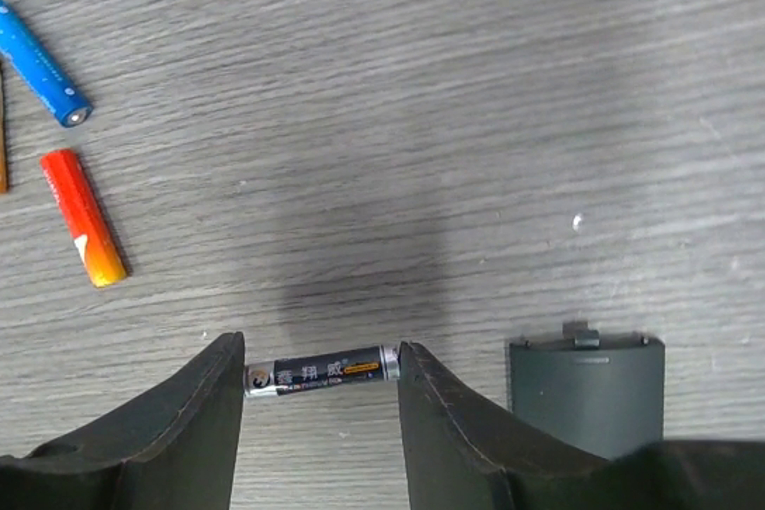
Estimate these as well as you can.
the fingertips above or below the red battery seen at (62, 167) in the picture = below
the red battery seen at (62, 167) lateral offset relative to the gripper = left by 8 centimeters
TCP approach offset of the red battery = 5 centimeters
